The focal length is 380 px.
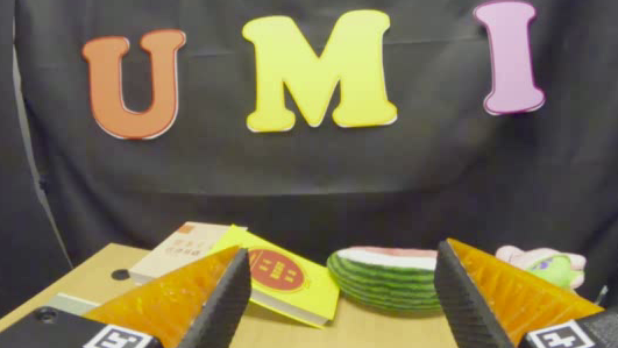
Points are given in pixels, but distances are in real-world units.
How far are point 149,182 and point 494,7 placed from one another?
3.381ft

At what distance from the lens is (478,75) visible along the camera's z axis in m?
0.802

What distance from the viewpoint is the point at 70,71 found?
929 mm

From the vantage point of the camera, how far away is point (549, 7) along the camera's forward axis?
72.0cm

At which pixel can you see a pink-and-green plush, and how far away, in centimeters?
(547, 264), 57.9 centimeters

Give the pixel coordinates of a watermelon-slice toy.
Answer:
(386, 278)

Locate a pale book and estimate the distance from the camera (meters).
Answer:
[180,249], 0.778 meters

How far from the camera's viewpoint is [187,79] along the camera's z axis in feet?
2.957

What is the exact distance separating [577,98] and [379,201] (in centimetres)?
59.6

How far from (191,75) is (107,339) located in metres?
0.915

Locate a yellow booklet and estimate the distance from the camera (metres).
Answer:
(285, 282), 0.709 metres

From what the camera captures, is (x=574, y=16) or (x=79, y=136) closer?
(x=574, y=16)

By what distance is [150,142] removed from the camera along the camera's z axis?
3.150ft

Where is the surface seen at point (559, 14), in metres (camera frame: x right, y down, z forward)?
(0.628, -0.430, 0.723)

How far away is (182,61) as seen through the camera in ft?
2.921

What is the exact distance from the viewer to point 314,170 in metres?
0.918

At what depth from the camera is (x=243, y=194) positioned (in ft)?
3.142

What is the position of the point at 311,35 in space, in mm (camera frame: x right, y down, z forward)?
(2, -370, 839)

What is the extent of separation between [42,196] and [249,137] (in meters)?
0.779

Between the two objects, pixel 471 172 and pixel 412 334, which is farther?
pixel 471 172

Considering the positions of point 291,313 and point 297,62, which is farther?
point 297,62
